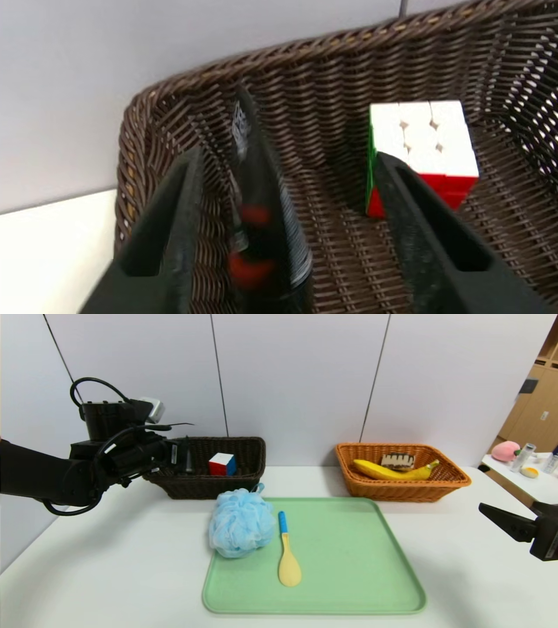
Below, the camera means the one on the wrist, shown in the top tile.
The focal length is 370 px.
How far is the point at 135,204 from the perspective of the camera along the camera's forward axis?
0.186 m

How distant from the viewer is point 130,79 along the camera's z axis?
0.783 ft

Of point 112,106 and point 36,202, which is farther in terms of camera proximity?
point 36,202

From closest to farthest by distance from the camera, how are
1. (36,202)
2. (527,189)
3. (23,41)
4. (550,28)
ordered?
(23,41), (550,28), (527,189), (36,202)

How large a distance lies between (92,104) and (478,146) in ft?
0.922

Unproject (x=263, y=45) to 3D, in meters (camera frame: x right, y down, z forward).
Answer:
(-0.010, -0.070, 0.238)

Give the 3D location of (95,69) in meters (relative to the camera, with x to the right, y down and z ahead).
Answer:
(-0.114, -0.055, 0.226)

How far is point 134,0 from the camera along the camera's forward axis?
0.199m

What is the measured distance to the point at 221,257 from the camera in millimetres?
250

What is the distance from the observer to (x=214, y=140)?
262mm

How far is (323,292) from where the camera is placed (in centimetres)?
23.8

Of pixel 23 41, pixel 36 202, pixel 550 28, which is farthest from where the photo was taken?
pixel 36 202

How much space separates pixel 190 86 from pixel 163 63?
0.025 metres

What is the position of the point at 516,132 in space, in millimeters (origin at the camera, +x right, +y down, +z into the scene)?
(177, -18, 288)

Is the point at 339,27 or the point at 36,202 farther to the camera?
the point at 36,202

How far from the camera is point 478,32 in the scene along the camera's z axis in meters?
0.244

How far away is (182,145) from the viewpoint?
0.245 m

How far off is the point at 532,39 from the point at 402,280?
17.8 centimetres

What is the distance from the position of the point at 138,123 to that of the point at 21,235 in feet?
0.618

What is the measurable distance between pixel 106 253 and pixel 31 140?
102mm

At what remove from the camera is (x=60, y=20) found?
19.8 centimetres

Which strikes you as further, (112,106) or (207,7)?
(112,106)

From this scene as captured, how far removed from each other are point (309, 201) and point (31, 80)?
0.658ft
